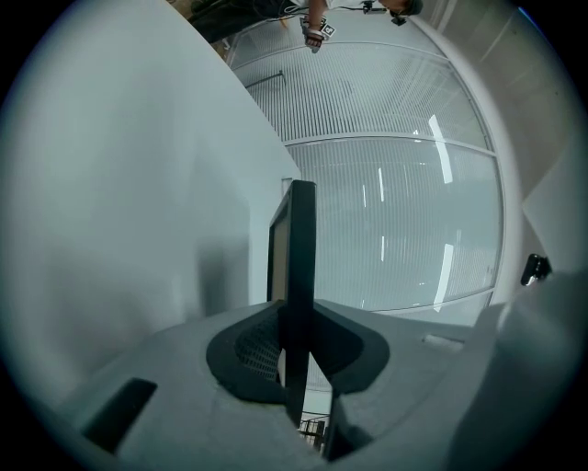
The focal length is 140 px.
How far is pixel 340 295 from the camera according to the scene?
79.5 cm

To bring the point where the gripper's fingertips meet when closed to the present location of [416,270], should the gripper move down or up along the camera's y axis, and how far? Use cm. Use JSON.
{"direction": "down", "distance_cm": 16.9}

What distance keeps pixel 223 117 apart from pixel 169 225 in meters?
0.185

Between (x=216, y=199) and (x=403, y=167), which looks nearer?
(x=216, y=199)

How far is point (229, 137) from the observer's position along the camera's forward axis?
185mm

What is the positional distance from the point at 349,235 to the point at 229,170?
0.696 meters

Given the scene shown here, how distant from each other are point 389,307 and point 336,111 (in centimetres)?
127.5

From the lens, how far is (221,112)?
15.9cm

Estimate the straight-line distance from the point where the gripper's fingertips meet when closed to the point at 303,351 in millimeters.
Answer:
42

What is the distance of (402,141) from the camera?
0.600 metres

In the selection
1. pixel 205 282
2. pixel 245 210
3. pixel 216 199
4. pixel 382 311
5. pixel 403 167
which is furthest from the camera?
pixel 382 311

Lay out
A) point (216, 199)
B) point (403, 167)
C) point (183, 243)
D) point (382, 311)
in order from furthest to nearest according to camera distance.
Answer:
point (382, 311) > point (403, 167) > point (216, 199) > point (183, 243)

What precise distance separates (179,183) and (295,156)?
78.1 cm

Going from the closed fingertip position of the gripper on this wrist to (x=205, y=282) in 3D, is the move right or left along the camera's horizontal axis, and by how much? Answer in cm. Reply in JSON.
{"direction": "left", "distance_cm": 11.8}

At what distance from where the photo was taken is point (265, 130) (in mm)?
305

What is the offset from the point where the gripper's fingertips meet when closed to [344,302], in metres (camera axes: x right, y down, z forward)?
(0.303, 0.374, 0.683)

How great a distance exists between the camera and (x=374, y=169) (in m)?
0.670

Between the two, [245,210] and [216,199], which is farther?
[245,210]

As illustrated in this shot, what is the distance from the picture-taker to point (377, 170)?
667 millimetres

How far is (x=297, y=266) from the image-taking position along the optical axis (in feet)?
0.289

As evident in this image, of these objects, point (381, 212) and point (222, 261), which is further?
point (381, 212)

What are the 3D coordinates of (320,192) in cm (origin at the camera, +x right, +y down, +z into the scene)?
(14.5, -23.6, 75.9)

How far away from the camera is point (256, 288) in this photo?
0.266 m

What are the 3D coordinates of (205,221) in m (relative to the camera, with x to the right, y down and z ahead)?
(-0.110, -0.016, 0.154)

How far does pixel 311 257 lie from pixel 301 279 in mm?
16

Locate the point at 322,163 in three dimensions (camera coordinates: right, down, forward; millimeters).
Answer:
(158, -408, 736)

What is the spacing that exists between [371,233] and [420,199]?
36.2 cm
